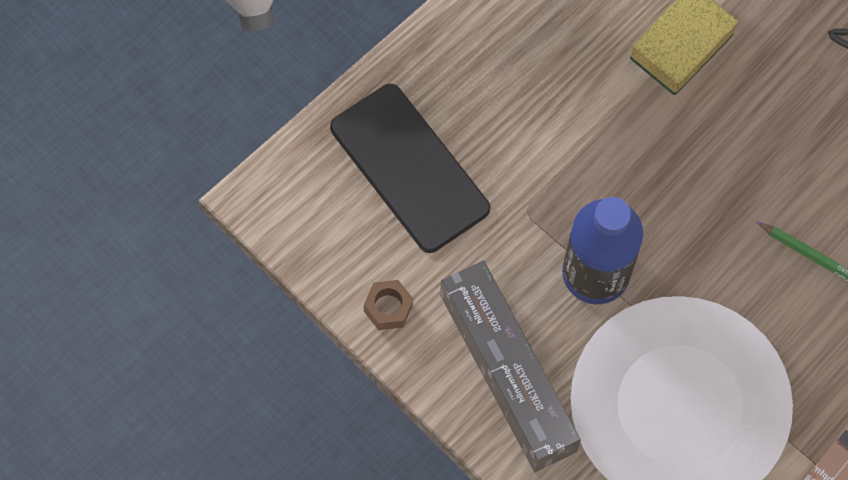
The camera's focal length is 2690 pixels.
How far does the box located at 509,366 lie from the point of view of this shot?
It's about 2.35 m away.
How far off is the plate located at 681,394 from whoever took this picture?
Roughly 2.38 m.
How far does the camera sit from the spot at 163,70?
Maybe 3.38 m.
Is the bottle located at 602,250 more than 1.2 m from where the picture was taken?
Yes
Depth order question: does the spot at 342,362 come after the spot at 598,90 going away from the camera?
Yes
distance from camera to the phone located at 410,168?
The camera is 2.44 m from the phone located at 410,168.
